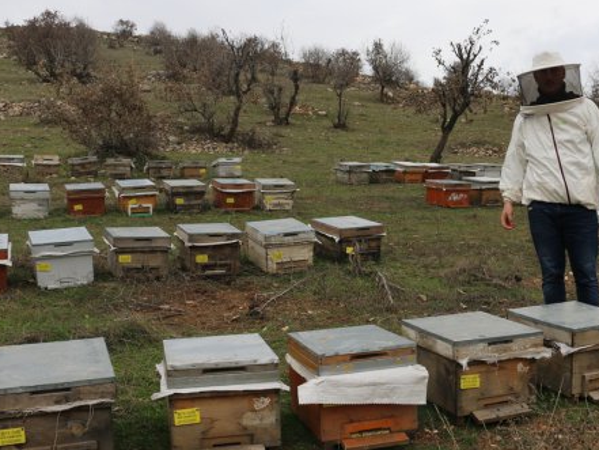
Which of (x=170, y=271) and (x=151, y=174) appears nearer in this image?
(x=170, y=271)

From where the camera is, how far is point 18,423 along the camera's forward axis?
3534mm

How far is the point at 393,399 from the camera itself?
391cm

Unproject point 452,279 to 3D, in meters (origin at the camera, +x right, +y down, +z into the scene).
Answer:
(1.81, 0.64, 8.29)

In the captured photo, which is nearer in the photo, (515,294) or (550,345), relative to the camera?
(550,345)

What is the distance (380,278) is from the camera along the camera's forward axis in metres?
7.88

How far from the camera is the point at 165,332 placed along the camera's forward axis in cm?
644

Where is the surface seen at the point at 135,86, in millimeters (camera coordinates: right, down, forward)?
(-4250, -3596, 18808)

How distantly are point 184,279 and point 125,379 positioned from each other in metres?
2.93

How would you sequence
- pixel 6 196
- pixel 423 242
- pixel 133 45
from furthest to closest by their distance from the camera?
pixel 133 45, pixel 6 196, pixel 423 242

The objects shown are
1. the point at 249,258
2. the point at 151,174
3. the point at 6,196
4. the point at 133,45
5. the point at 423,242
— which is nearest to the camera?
the point at 249,258

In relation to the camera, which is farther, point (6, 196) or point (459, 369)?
point (6, 196)

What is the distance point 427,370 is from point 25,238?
25.5 feet

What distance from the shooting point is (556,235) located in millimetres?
5006

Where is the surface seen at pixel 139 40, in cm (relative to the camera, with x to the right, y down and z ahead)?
(-1301, -1506, 5906)

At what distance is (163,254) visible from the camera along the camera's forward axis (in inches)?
318

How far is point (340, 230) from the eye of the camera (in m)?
8.73

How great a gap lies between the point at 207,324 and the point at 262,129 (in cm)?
2003

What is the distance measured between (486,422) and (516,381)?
320 millimetres

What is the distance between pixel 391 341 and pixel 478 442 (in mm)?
778

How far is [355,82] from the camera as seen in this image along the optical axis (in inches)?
1806

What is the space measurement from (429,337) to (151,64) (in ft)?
132

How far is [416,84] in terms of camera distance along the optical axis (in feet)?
149
